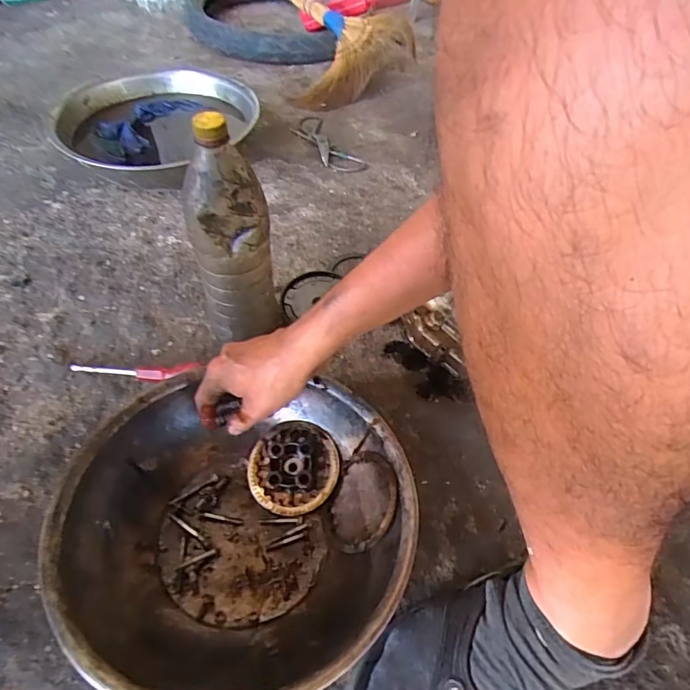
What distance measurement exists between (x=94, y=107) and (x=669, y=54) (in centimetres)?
105.0

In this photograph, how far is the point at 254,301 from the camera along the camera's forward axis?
58.3cm

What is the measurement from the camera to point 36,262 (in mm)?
763

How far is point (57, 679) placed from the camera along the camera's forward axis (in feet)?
1.410

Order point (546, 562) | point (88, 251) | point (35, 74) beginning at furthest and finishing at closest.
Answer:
point (35, 74)
point (88, 251)
point (546, 562)

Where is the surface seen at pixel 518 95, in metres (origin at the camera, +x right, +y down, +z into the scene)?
(0.041, -0.060, 0.117)

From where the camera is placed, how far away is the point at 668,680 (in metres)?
0.436

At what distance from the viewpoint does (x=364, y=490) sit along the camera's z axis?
51.8cm

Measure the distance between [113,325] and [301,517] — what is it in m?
0.388

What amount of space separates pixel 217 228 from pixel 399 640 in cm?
41.7

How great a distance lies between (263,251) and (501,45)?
0.443 m

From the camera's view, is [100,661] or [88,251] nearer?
[100,661]

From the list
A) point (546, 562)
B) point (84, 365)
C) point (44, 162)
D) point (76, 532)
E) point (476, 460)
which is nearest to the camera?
point (546, 562)

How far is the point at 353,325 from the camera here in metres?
0.423

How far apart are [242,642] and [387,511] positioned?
6.77 inches

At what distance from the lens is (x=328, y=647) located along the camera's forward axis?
406 mm

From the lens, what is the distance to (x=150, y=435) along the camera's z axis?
0.526m

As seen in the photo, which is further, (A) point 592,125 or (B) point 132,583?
(B) point 132,583

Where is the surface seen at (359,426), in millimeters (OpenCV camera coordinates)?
(16, 89, 531)

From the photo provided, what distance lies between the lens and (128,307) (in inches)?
27.91

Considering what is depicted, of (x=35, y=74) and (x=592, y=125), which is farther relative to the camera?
(x=35, y=74)

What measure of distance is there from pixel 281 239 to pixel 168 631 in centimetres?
58.0

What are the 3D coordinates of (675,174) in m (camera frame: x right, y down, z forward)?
(0.079, -0.041, 0.116)
